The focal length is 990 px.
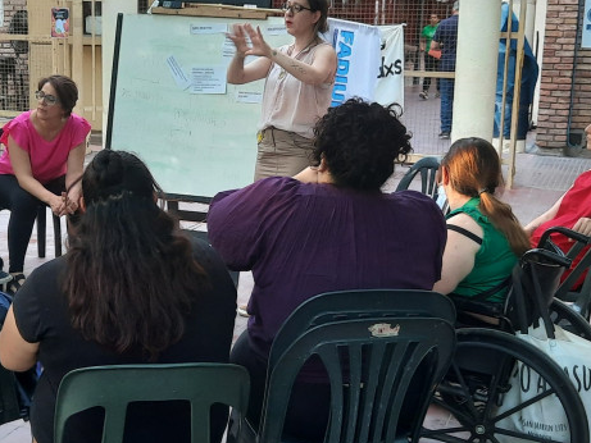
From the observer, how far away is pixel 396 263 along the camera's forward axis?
269cm

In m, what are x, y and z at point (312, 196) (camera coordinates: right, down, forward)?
(0.04, -0.07, 2.70)

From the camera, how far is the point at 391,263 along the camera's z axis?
8.82ft

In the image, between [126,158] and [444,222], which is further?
[444,222]

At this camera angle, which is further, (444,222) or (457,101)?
(457,101)

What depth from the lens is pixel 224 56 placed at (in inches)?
231

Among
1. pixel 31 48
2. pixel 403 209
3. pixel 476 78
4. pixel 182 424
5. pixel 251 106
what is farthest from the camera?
pixel 31 48

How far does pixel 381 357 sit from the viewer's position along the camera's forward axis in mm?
2465

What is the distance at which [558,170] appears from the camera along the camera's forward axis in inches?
395

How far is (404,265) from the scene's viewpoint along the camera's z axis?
2.71 meters

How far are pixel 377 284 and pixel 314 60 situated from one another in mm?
2273

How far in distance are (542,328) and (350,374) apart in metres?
1.09

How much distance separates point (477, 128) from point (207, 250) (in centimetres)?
615

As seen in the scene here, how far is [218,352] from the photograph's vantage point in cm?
242

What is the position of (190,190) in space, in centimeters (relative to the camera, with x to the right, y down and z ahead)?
(-63, -19, 593)

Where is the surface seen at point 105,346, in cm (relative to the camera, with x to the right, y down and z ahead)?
(-44, 29, 226)

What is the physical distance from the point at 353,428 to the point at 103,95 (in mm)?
8083

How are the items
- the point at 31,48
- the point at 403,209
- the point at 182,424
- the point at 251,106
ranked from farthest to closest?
1. the point at 31,48
2. the point at 251,106
3. the point at 403,209
4. the point at 182,424

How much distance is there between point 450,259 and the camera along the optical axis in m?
3.13

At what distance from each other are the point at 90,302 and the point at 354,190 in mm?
853

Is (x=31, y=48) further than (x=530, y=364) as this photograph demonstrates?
Yes

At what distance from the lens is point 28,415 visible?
2772 millimetres

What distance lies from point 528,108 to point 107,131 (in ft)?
21.5
